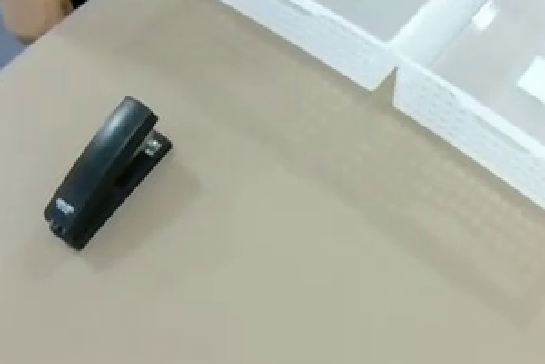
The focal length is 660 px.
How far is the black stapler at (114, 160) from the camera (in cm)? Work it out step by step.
True size ≈ 11.6 cm
Edge pixels: (53, 230), (154, 115)
Size in the image = √((154 − 53)² + (230 − 115)²) = 153 px
Distance = focal length × true size ÷ size in the image = 660 × 11.6 ÷ 153 = 50.0 cm
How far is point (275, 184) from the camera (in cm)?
53.1
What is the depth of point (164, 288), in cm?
49.5
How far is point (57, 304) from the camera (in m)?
0.489
